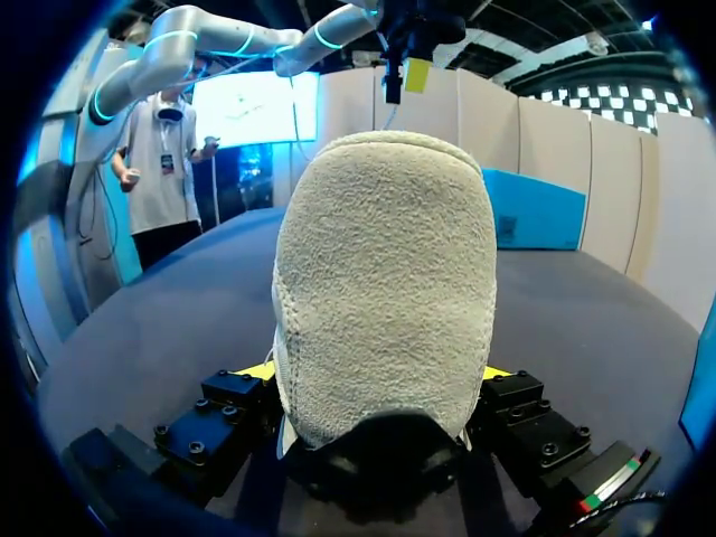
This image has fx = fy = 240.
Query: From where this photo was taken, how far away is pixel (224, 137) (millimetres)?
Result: roughly 1306 mm
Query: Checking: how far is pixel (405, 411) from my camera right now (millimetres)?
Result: roughly 57 mm
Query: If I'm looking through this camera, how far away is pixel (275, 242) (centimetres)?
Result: roughly 41.2 cm
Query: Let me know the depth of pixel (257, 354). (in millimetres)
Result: roughly 150 mm
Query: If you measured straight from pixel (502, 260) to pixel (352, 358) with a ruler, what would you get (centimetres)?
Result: roughly 34.8 cm
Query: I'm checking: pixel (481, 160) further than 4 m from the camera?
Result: no
